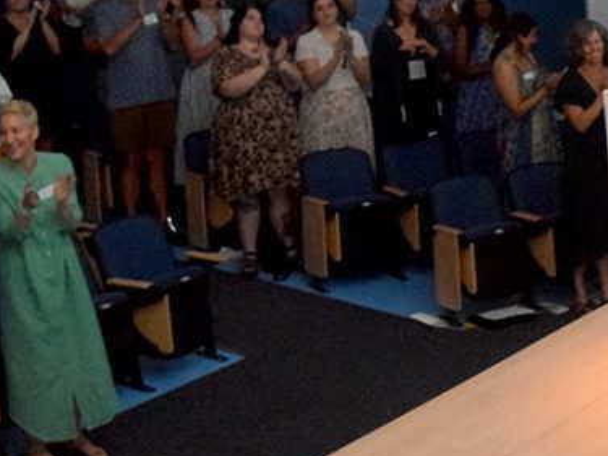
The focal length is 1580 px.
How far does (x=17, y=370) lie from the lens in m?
5.37

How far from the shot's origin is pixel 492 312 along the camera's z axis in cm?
728

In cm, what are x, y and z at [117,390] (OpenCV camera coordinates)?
(-72, 64, 647)

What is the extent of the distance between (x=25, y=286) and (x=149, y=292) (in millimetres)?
1098

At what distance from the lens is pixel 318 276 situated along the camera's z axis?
25.7 feet

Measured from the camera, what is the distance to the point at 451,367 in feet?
21.3

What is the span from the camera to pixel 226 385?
6407mm

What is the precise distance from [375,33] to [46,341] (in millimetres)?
3641

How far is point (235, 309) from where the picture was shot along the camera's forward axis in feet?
24.8

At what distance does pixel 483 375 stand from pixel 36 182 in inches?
63.7

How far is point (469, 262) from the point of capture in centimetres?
710

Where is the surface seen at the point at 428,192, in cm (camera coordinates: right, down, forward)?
(59, -17, 753)

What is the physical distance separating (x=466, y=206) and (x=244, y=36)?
150 cm

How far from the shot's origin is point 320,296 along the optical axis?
25.2 ft

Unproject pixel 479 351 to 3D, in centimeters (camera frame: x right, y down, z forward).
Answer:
(74, 52, 671)

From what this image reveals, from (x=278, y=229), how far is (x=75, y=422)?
2.74 m

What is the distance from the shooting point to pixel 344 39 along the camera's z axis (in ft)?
26.6

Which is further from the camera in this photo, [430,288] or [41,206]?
[430,288]

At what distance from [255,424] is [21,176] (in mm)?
1276
